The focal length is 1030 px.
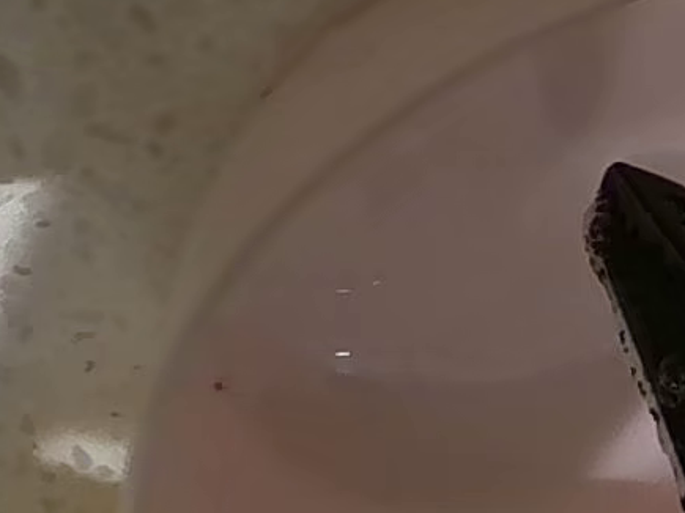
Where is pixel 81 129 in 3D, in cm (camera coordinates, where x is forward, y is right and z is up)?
(15.6, -4.1, 2.0)

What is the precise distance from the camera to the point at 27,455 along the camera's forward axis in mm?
174

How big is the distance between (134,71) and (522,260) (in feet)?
0.24

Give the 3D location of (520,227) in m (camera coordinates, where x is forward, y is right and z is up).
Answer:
(0.179, 0.028, 0.005)

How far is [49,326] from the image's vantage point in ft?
0.53

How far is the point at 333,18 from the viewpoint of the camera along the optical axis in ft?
0.51

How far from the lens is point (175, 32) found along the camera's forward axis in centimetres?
15.1

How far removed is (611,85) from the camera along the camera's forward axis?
170mm

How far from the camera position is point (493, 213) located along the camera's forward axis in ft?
0.58

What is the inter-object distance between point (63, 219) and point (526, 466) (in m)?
0.10

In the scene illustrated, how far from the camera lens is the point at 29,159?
15.6 cm

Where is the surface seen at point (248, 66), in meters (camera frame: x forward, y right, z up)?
(0.157, -0.015, 0.029)

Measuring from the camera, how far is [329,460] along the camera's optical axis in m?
0.19

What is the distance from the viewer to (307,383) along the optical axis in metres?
0.18
